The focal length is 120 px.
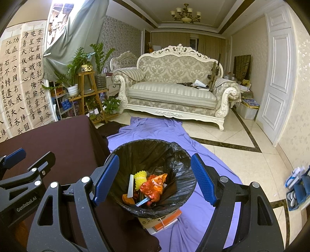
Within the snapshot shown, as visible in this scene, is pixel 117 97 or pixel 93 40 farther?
pixel 117 97

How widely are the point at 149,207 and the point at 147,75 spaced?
214.4 centimetres

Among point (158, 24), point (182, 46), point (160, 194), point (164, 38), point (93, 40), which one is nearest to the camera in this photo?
point (160, 194)

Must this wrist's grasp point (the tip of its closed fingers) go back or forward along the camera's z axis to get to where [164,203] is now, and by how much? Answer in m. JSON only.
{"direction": "forward", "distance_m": 0.124}

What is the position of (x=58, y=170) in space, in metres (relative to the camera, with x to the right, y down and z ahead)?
(-0.226, 0.103, 0.194)

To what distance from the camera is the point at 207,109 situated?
1.477 m

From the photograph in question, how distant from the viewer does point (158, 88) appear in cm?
156.4

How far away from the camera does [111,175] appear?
8.8 cm

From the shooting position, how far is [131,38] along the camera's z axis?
3.341 metres

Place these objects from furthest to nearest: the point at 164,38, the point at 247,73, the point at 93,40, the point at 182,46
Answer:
the point at 164,38 > the point at 247,73 > the point at 182,46 > the point at 93,40

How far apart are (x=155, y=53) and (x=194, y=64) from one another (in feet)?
2.730

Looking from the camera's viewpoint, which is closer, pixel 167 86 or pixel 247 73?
pixel 167 86

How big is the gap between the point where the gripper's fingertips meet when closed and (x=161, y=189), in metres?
0.280

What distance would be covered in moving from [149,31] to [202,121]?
207.81 inches

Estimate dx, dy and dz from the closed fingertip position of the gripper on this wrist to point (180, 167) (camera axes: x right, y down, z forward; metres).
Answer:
(0.078, 0.101, 0.236)

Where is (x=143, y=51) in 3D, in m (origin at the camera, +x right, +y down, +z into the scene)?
(-0.512, -3.042, 4.233)

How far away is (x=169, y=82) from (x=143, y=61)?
26.47 inches

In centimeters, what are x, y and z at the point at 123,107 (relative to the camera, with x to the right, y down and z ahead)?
(-49.8, -28.4, 179.4)

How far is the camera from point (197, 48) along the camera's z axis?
433.6 centimetres

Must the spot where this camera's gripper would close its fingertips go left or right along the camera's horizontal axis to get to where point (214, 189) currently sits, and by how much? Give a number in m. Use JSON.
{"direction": "right", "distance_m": 0.039}

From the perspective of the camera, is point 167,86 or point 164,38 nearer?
point 167,86

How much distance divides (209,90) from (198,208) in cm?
143.7

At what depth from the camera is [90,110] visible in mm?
1461

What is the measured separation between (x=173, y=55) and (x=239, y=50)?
2.697 metres

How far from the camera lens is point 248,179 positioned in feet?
2.544

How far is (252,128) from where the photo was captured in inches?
63.01

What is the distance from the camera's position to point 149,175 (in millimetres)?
408
